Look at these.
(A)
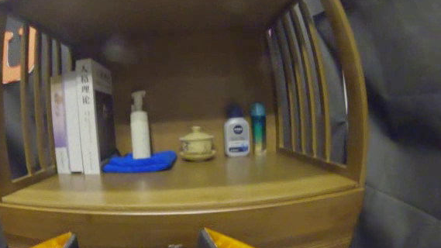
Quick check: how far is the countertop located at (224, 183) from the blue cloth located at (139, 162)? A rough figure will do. 19cm
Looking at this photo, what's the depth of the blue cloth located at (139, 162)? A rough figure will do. 47cm
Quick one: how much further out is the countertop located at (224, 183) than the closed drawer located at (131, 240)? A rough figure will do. 11cm
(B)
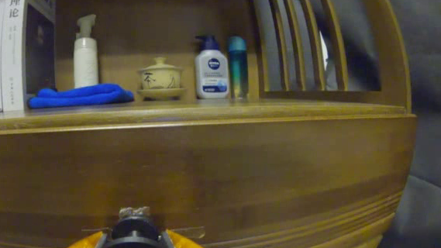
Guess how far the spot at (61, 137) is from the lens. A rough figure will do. 13cm
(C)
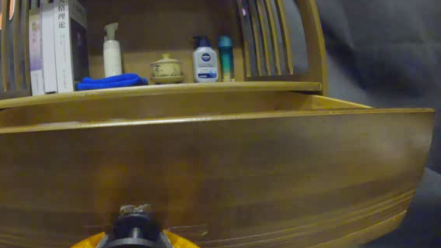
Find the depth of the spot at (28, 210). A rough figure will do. 12cm
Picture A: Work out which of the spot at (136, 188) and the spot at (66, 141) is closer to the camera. the spot at (136, 188)
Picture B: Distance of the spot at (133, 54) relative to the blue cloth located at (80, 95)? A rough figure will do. 18cm
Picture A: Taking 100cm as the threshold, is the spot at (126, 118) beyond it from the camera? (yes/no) no
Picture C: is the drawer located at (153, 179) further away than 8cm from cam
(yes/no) yes
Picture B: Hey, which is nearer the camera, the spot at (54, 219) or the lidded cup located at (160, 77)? the spot at (54, 219)
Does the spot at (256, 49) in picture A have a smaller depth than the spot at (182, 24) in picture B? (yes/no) no
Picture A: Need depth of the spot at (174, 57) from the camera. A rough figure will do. 62cm
